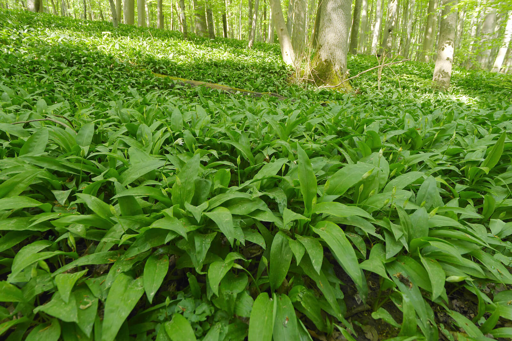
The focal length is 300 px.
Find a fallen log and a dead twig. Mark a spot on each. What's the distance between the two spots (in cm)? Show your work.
Fallen log: pixel (220, 86), depth ≈ 356.8 cm
Dead twig: pixel (365, 71), depth ≈ 359.7 cm
Offset across the image ≈ 176.4 cm
Depth offset = 359.7 − 356.8 = 2.9 cm
Total distance = √(offset across the image² + depth offset²) = √(176.4² + 2.9²) = 176.4 cm
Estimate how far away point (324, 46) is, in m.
4.053
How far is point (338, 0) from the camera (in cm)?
383.9
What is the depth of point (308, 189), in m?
1.348
